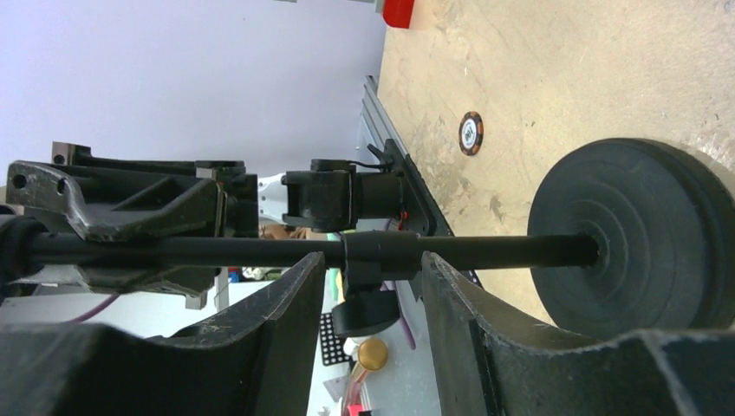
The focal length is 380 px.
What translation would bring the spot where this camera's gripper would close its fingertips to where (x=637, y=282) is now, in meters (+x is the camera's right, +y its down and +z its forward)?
(0.111, 0.002, 0.006)

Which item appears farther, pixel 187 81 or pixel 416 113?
pixel 187 81

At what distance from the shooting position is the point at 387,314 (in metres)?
0.14

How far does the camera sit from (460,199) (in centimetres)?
36.9

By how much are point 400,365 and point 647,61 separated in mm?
478

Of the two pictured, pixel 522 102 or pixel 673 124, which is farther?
pixel 522 102

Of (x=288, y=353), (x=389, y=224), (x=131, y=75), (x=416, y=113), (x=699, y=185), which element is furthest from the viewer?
(x=131, y=75)

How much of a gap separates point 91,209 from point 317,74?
0.57 meters

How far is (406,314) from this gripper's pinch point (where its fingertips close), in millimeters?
385

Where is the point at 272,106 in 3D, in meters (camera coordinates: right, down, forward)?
(-0.186, -0.195, 0.685)

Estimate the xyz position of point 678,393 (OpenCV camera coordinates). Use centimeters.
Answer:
(2.5, 1.5, 3.0)

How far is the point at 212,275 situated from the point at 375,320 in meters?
0.11

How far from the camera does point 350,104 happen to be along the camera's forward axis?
2.350 feet

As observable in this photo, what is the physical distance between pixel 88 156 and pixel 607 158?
0.904 feet

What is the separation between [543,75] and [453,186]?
0.499ft

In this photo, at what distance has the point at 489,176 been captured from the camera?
1.045 feet

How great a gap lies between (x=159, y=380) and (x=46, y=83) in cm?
76.1

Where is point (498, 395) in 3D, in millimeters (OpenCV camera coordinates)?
(20, 30, 61)

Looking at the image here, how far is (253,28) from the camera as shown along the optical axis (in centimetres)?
59.6

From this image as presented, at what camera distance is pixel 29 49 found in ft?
1.81

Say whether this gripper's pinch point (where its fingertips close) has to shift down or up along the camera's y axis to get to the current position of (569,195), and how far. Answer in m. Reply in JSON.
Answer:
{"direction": "up", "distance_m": 0.035}

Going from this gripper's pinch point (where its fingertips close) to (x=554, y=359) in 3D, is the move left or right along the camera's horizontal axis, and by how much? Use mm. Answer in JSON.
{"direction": "right", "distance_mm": 23}

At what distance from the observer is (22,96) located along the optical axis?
58.9cm

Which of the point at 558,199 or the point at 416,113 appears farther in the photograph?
the point at 416,113

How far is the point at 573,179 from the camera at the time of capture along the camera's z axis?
192 mm

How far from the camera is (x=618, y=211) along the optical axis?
0.540ft

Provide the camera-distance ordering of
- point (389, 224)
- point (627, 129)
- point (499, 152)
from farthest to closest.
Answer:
1. point (389, 224)
2. point (499, 152)
3. point (627, 129)
